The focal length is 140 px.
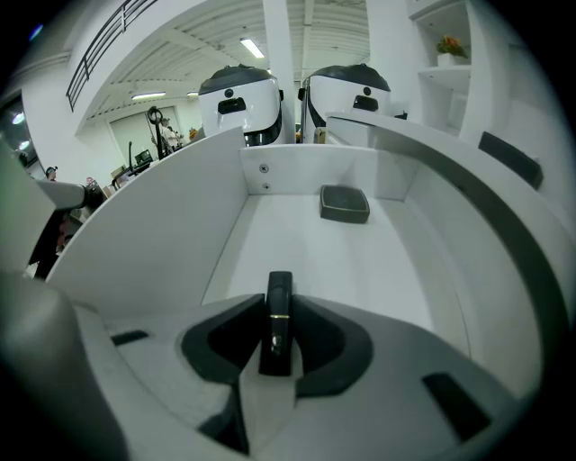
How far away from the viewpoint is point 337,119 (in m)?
0.294

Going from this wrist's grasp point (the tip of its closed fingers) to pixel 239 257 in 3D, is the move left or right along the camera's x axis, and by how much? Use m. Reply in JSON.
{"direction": "left", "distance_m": 0.038}

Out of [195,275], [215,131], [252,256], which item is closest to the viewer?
[195,275]

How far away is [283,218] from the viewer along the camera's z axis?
0.183m

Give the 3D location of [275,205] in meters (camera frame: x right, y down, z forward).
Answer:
(-0.007, -0.037, 0.203)

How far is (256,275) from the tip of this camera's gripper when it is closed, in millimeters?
29

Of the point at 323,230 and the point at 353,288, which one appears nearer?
the point at 353,288

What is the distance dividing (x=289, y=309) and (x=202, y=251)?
0.093m

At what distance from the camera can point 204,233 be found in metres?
0.121

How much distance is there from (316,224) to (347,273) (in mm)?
72

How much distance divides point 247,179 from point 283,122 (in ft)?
2.978

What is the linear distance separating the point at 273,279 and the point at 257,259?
0.034 metres

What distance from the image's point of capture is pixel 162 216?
0.242 ft

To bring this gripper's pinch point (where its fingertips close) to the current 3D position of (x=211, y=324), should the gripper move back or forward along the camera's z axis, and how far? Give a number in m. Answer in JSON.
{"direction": "back", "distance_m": 0.050}

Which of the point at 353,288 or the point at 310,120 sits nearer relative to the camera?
the point at 353,288

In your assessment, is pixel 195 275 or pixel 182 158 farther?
pixel 195 275

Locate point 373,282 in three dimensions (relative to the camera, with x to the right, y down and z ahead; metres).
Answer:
(0.090, 0.051, 0.114)

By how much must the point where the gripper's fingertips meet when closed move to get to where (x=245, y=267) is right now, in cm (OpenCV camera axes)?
(-3.0, -1.4, 3.0)

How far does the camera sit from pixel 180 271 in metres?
0.089

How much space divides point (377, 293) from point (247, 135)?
0.951 m

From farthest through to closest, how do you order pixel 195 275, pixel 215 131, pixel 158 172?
pixel 215 131, pixel 195 275, pixel 158 172

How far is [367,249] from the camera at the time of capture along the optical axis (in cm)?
13.9

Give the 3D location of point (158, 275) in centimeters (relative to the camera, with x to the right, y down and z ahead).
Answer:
(-8.1, 3.0, 7.0)

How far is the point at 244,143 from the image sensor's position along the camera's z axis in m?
0.195

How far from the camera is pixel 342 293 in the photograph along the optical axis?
4.35 inches

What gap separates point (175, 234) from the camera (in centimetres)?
8.7

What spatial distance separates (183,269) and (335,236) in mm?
158
